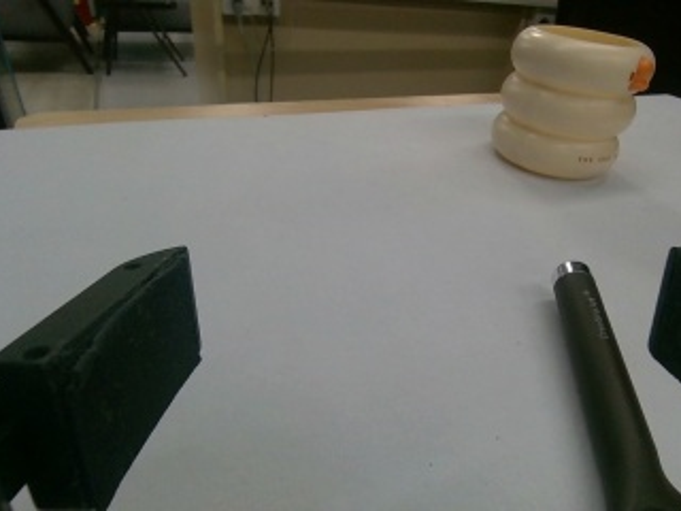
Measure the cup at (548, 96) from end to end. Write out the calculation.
True span ≈ 9.9 cm
Endpoints: (502, 85), (632, 117)
Span in pixels = √((632 − 502)² + (117 − 85)²) = 134 px
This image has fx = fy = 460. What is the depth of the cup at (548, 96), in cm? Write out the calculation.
Distance from the camera = focal length × true span ÷ span in pixels = 460 × 9.9 ÷ 134 = 34.0 cm
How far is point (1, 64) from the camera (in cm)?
113.9
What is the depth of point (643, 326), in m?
0.229
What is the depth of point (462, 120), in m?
0.470
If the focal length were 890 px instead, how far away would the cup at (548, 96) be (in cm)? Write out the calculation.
Distance from the camera = focal length × true span ÷ span in pixels = 890 × 9.9 ÷ 134 = 65.8 cm
